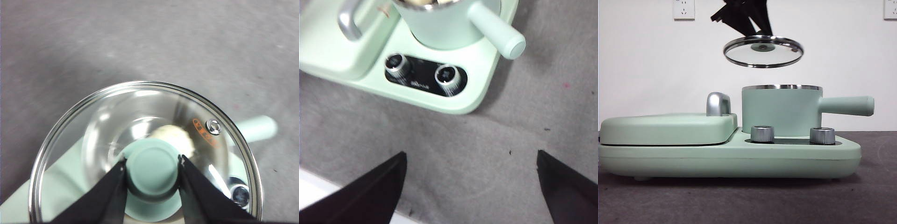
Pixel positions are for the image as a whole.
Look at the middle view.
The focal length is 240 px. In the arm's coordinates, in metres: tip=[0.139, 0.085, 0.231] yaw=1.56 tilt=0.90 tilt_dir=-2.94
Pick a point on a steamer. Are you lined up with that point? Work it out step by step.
Steamer: at (451, 21)
Where the gripper would land if it went straight down: (513, 203)
Offset right in the image ≈ -0.050 m
Offset up in the image ≈ 0.203 m
Image right, in the arm's axes = (cos(yaw), sin(yaw)) = (cos(1.56), sin(1.56)) = (0.011, 1.000)
Image up, in the arm's axes = (-sin(yaw), cos(yaw)) = (-1.000, 0.011)
Move = offset right × image right + offset up × image up = -0.050 × (0.011, 1.000) + 0.203 × (-1.000, 0.011) = (-0.204, -0.048) m
Target = tip + move = (0.139, 0.085) + (-0.204, -0.048) = (-0.065, 0.037) m
Distance to move = √((-0.204)² + (-0.048)²) = 0.210 m
Lined up (within 0.02 m)? 0.210 ≥ 0.02, so no
